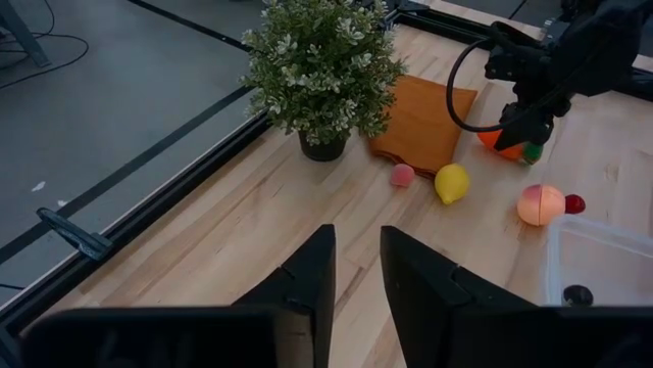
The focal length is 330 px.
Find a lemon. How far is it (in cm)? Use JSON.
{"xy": [452, 178], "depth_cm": 42.4}
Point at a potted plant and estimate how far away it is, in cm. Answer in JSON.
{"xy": [324, 71], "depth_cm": 34.2}
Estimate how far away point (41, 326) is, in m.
0.03
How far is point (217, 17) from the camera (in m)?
2.69
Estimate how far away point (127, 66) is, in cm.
220.6
